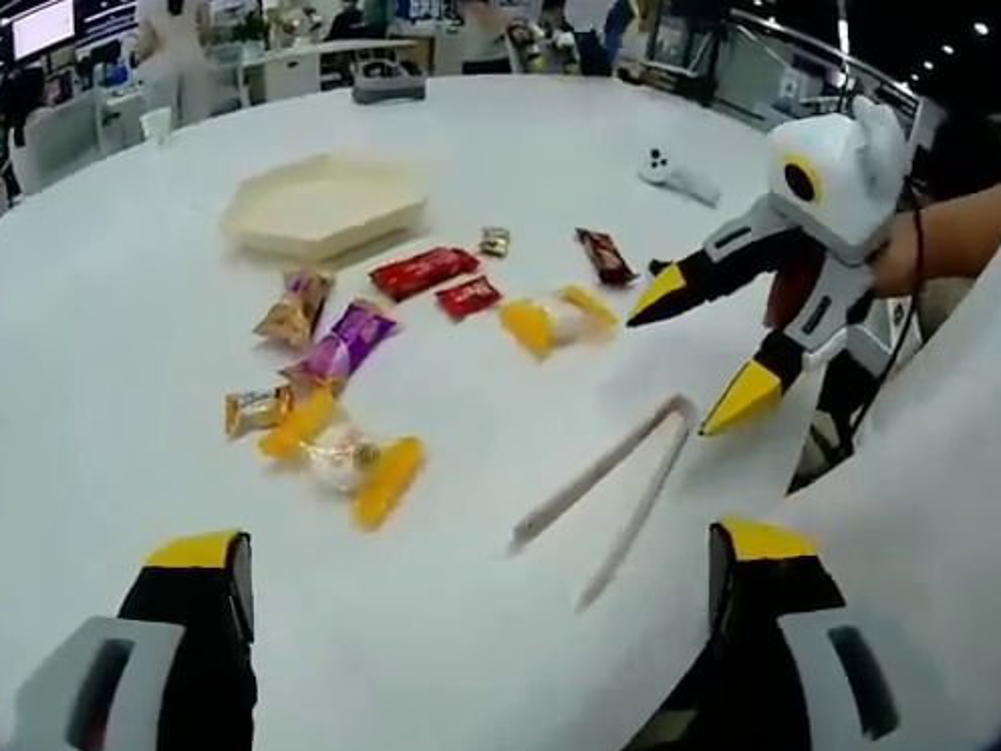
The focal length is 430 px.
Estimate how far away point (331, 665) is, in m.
0.133
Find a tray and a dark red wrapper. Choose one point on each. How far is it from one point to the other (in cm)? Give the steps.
Tray: at (311, 210), depth ≈ 40.6 cm
Dark red wrapper: at (472, 296), depth ≈ 30.5 cm
Gap across the image ≈ 19.5 cm
Depth gap = 40.6 − 30.5 = 10.1 cm
Total distance = √(gap across the image² + depth gap²) = √(19.5² + 10.1²) = 22.0 cm
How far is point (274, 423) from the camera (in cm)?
22.0
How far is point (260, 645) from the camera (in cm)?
13.3
